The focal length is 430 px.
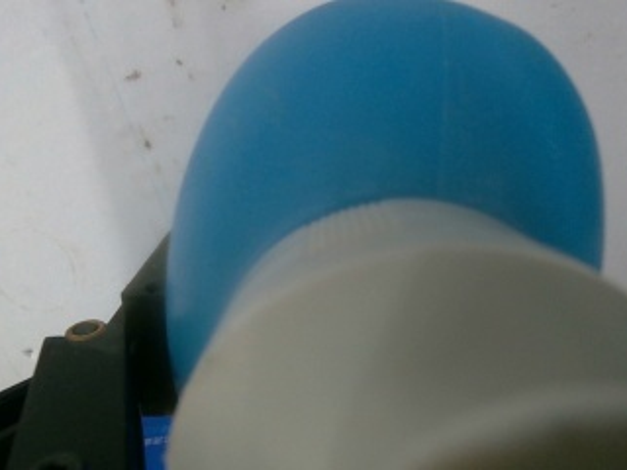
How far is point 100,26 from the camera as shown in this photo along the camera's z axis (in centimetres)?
18.8

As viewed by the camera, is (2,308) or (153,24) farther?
(2,308)

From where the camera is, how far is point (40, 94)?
19.8 cm

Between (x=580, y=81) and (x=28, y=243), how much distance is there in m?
0.283

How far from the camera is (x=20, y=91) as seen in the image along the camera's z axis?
0.198 m

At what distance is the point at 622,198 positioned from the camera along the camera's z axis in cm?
20.7

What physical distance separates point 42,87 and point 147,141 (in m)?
0.057

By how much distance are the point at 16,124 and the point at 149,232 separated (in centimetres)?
8.4

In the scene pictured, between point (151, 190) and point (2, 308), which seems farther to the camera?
point (2, 308)

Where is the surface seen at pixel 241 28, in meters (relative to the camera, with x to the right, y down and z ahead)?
(-0.032, -0.092, 0.188)

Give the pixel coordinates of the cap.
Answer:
[422, 343]

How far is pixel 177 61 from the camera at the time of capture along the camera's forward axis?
19.2 centimetres

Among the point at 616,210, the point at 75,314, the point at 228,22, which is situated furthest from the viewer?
the point at 75,314

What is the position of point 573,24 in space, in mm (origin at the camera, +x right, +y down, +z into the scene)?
(110, -89, 186)

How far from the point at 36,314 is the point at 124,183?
0.325 ft

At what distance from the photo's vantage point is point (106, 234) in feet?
0.716

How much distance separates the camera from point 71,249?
0.221 m

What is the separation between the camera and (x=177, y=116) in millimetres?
200
